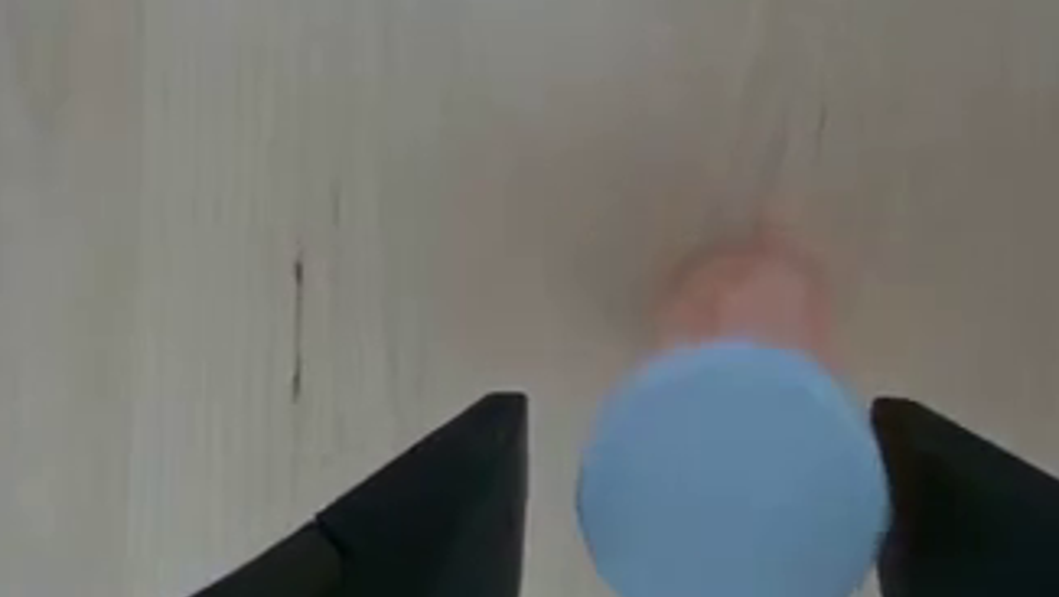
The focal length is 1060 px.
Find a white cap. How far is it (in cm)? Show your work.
Position in the image: (734, 484)
Edge pixels: (578, 490), (887, 490)
Size in pixels = 887 - 578 = 309 px
Actual size ≈ 2.6 cm
Distance = focal length · actual size / size in pixels = 1060 · 2.6 / 309 = 8.9 cm
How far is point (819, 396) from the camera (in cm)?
9.0
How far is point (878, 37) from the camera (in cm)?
13.7
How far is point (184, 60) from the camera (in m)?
0.153
